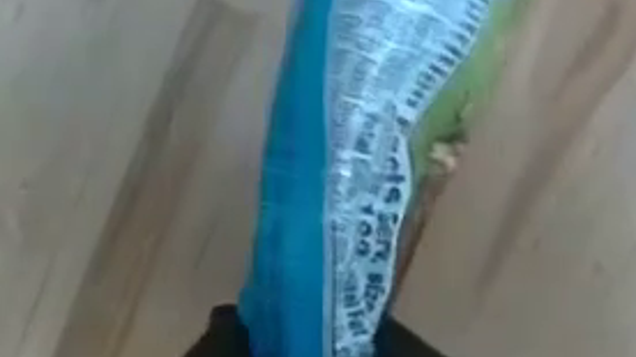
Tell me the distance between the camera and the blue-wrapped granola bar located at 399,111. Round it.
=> Its depth is about 9 centimetres.
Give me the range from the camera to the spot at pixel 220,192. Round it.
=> 12 centimetres.
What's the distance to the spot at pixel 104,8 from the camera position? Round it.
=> Around 12 centimetres.
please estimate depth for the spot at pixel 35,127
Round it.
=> The depth is 12 centimetres.
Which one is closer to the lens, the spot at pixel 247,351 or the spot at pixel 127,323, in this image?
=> Closer: the spot at pixel 247,351
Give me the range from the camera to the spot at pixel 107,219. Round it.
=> Depth: 12 centimetres.
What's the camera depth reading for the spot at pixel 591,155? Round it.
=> Maybe 11 centimetres.
